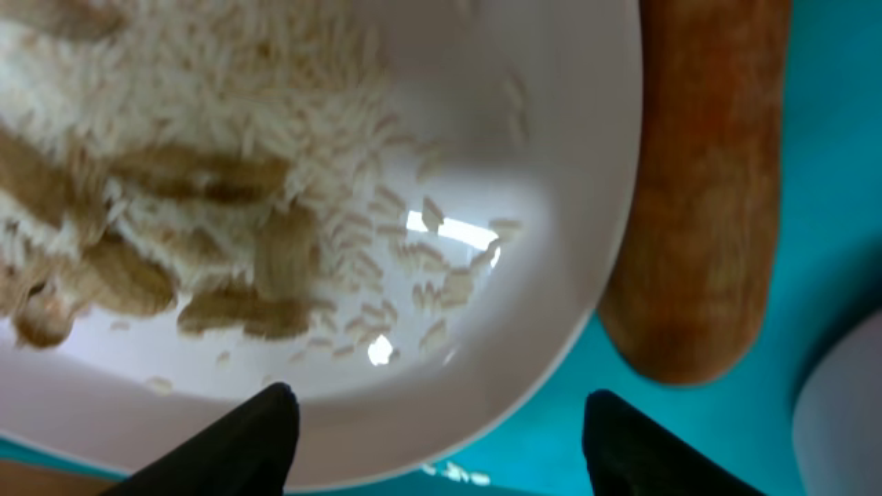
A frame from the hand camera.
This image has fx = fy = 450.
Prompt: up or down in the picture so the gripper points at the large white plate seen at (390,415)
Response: The answer is down.

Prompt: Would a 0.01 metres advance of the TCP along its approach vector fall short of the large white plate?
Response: yes

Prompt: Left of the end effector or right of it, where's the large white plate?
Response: My answer: left.

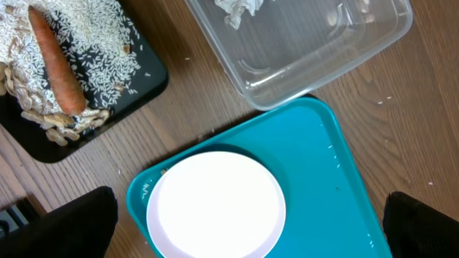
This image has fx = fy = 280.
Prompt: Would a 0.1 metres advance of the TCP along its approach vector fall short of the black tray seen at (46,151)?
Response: yes

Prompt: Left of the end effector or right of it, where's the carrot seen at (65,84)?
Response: My answer: left.

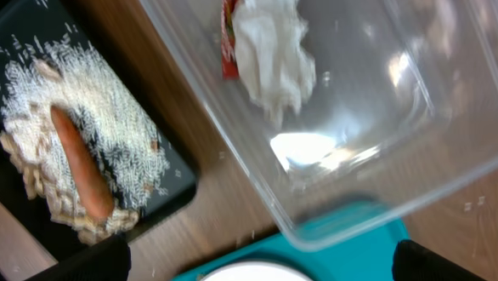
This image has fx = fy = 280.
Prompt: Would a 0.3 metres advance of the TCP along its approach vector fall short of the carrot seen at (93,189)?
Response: no

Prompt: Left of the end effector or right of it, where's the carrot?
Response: My answer: left.

